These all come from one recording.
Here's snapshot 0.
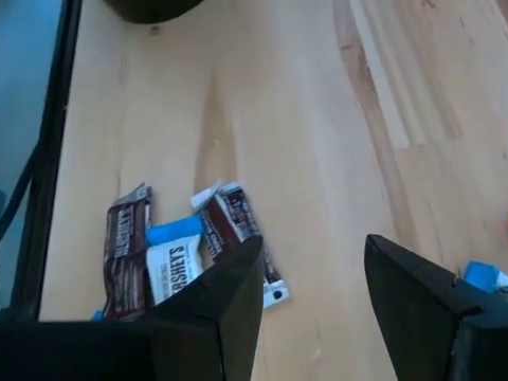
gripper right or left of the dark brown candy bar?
Right
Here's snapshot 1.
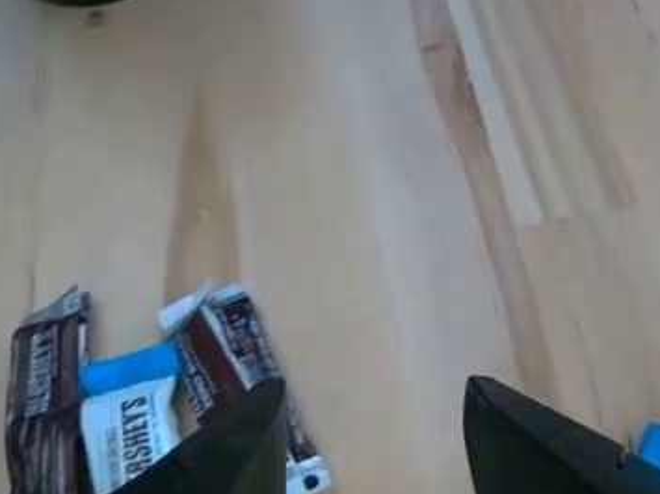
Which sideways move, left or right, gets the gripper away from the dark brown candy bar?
Right
